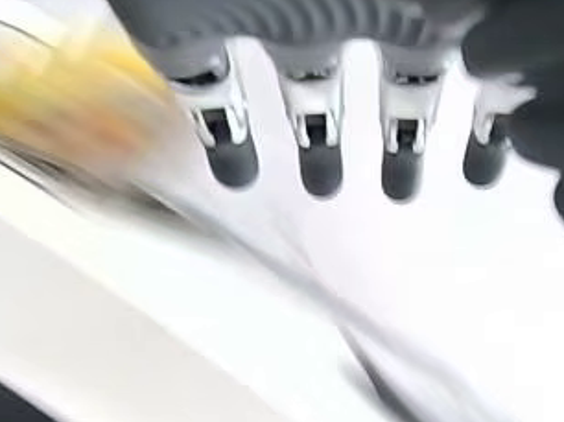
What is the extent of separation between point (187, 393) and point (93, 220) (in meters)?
0.062

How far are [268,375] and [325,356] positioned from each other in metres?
0.027

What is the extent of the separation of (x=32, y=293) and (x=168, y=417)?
54 mm

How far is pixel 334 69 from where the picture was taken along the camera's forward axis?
0.156 meters

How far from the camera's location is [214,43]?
0.126 metres

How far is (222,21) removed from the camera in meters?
0.104

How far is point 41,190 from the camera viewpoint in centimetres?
19.9

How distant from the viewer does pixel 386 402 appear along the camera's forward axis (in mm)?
196

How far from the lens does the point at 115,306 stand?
18.1 centimetres

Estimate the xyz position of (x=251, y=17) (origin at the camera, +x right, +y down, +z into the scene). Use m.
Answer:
(-0.004, -0.031, 0.102)

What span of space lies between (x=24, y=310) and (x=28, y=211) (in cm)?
2.9

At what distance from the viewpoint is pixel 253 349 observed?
19.2 cm

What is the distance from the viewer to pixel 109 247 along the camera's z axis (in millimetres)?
193

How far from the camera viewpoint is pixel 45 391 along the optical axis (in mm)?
194

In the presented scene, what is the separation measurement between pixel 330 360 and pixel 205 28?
130mm

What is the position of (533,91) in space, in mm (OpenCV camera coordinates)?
(31, -15, 70)

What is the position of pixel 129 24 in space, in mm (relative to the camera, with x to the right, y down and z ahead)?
(-25, -31, 111)
